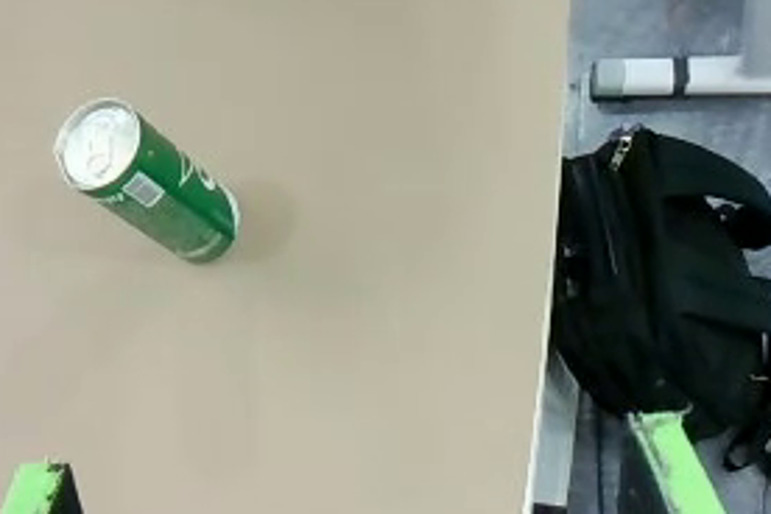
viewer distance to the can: 522 mm
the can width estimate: 48 mm
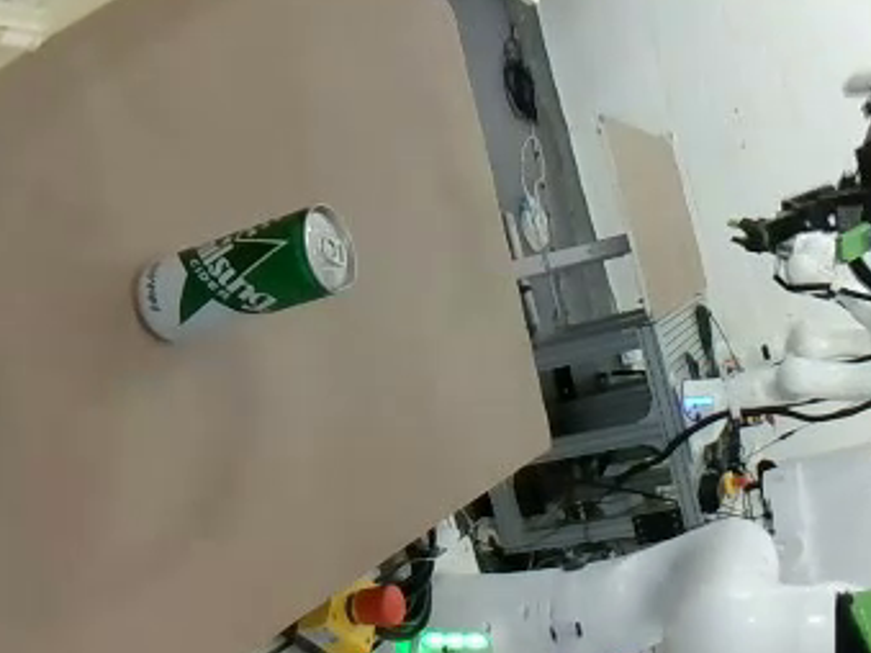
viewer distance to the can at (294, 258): 491 mm
